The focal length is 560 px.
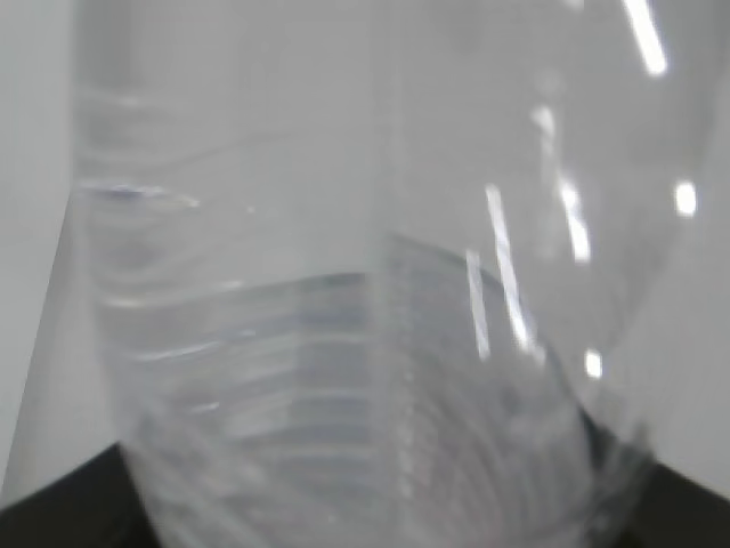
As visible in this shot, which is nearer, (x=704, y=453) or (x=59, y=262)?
(x=704, y=453)

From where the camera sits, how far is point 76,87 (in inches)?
17.99

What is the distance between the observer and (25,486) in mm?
375

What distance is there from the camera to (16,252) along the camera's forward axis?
1.319 ft

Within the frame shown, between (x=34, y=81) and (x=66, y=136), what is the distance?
0.049m

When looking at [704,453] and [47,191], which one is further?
[47,191]

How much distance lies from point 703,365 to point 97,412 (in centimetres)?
39.9

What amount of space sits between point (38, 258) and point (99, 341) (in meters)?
0.084

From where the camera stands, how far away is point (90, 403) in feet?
1.278

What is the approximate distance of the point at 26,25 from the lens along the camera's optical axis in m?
0.417

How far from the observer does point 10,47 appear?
1.312ft

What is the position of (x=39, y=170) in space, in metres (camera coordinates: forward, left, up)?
(0.430, 0.250, 0.063)

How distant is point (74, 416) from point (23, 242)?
13.1 cm

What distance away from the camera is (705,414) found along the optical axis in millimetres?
345

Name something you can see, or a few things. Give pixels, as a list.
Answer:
- ribbed bottle (365, 321)

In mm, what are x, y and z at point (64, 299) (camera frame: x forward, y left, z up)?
(414, 222, -34)

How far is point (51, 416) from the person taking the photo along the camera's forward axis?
1.274 feet
